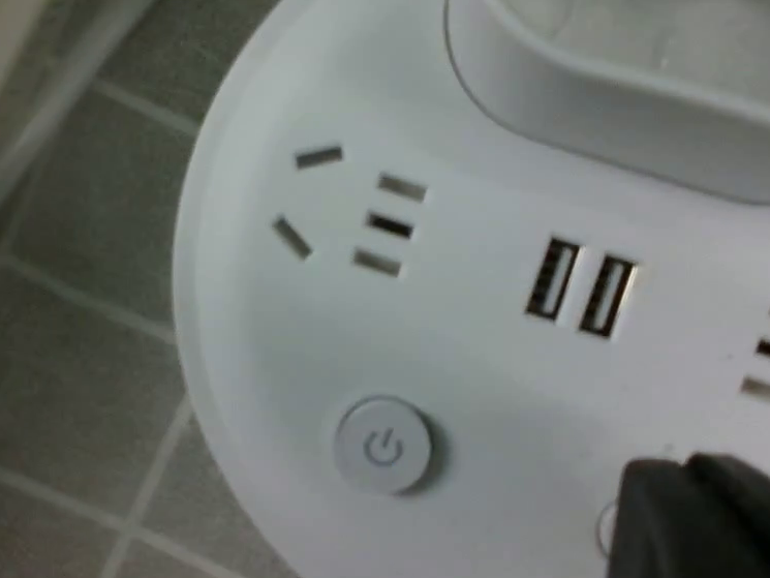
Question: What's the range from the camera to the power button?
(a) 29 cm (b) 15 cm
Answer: b

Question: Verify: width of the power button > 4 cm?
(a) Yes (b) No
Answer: b

